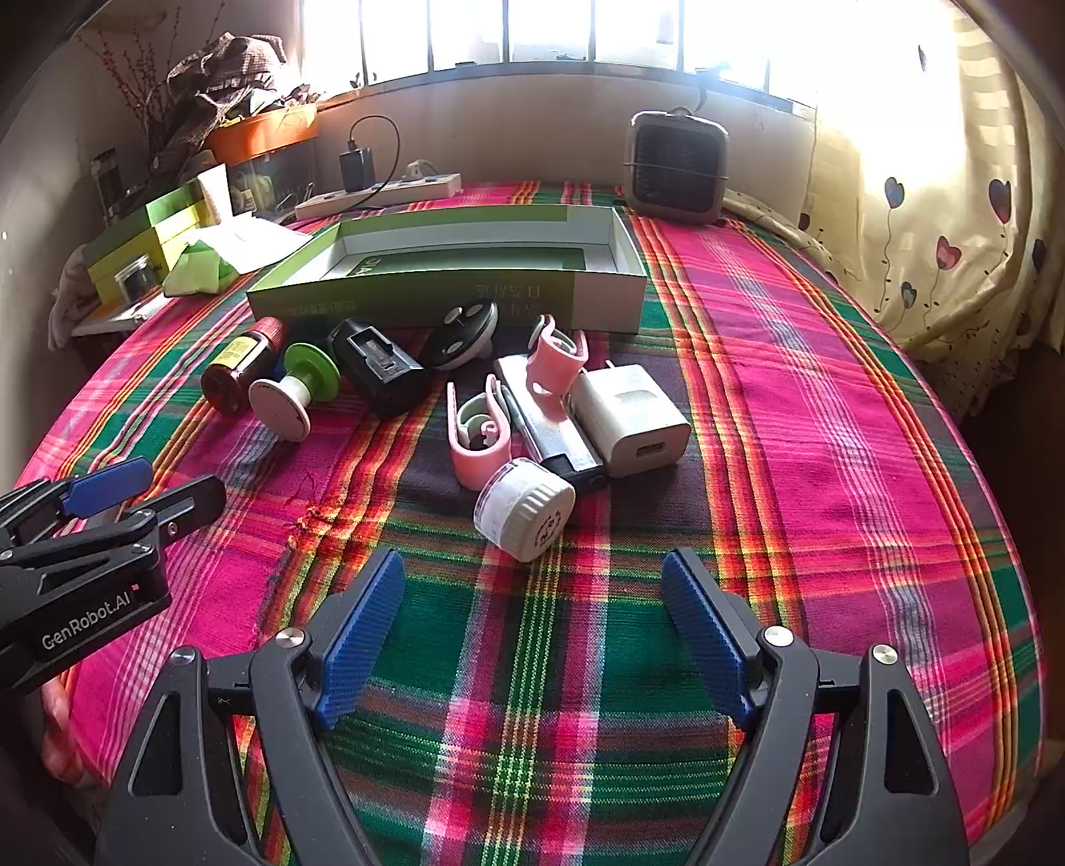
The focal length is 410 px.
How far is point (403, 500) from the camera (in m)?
0.14
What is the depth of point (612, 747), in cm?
8.4
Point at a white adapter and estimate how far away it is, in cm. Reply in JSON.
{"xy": [638, 431], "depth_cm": 13.5}
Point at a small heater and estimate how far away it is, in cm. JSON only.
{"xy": [674, 151], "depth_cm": 34.4}
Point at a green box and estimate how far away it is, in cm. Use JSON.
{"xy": [383, 275], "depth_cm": 19.5}
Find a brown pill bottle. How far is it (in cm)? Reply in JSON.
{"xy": [249, 359], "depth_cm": 16.8}
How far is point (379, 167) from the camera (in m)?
0.60
